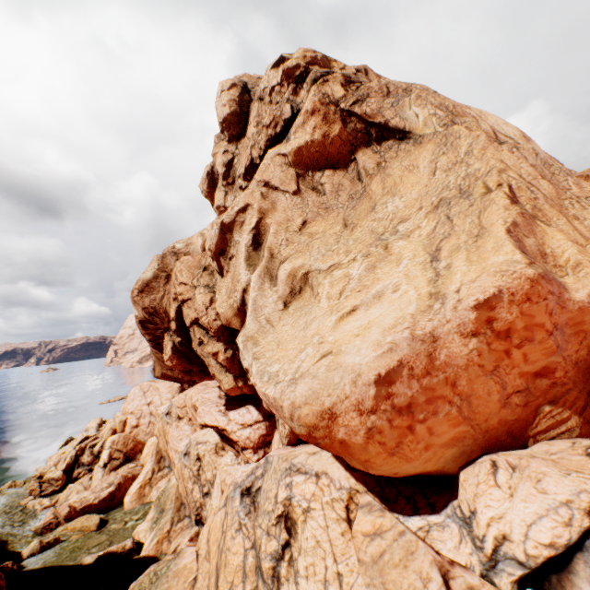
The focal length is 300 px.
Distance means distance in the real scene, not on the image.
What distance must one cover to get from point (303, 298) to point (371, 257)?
2678 millimetres

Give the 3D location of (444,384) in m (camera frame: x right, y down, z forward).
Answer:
(3.86, 2.32, 7.60)

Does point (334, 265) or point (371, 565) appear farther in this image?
point (334, 265)

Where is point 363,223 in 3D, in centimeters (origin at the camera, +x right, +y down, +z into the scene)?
(274, -285, 1175)

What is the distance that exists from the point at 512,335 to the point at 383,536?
20.1ft

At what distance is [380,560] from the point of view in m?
7.22

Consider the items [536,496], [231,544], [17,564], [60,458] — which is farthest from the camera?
[60,458]

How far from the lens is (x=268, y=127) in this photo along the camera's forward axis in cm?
1593

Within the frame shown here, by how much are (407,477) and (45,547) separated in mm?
31037

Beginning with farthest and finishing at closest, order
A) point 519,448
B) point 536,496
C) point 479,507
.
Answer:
1. point 519,448
2. point 479,507
3. point 536,496

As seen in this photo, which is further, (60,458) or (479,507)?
(60,458)

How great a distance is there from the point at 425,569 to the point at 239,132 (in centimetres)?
2047

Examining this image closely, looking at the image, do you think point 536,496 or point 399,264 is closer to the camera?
point 536,496

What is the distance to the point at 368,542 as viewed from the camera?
25.5 ft

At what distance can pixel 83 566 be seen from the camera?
20.8 m

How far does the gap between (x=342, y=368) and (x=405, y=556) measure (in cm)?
460

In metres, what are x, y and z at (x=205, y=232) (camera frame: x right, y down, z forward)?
(-7.74, -5.36, 25.41)

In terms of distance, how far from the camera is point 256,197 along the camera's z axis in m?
13.5

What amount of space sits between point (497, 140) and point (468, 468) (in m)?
15.2

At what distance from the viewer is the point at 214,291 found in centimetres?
1528

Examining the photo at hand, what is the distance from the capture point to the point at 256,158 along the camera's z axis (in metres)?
16.5

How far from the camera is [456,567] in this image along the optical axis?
660cm

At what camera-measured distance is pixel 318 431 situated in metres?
7.02
